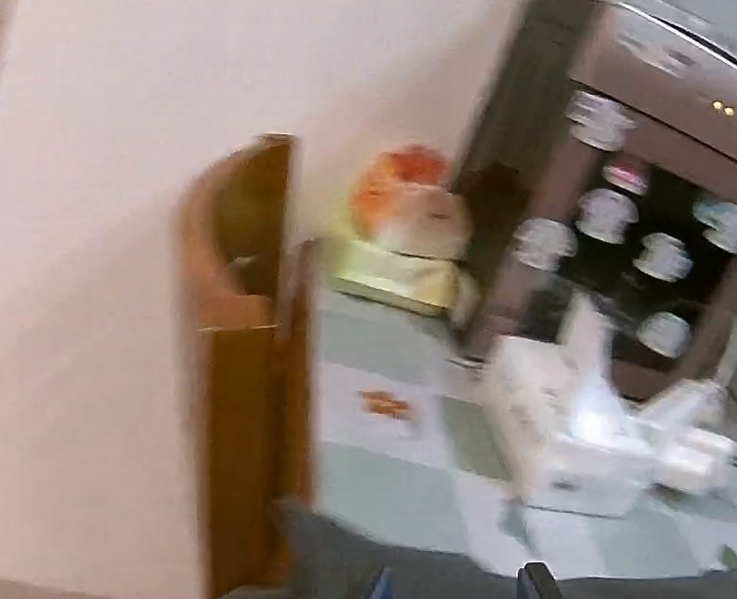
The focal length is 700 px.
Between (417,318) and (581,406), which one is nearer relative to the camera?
(581,406)

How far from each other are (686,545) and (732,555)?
5.2 cm

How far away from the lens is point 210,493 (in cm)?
35.2

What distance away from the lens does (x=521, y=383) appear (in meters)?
0.52

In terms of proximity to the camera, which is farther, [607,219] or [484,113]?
[484,113]

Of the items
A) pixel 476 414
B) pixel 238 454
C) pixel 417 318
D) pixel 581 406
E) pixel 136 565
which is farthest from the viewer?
pixel 136 565

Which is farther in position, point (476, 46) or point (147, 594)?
point (147, 594)

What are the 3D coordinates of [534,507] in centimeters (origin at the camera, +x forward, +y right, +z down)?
(47.1, 11.6, 14.6)

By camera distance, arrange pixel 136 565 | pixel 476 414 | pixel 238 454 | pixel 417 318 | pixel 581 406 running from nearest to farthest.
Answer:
pixel 238 454, pixel 581 406, pixel 476 414, pixel 417 318, pixel 136 565

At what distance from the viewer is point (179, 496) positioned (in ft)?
3.16

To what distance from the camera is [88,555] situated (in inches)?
38.90

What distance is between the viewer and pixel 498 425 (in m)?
0.53

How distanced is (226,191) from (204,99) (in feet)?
0.89

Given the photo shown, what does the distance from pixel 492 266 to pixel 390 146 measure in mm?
234

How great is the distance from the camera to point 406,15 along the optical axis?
74.2 centimetres

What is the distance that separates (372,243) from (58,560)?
2.409ft

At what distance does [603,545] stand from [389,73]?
1.796 feet

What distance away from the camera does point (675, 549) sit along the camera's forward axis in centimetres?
47.5

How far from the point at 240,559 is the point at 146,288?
20.89 inches

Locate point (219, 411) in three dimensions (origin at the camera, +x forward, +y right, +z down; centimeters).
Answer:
(33.0, -7.2, 5.2)

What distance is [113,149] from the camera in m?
0.77

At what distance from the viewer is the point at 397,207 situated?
2.283 ft

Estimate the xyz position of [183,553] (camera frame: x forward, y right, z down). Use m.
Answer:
(1.007, -0.292, 0.378)
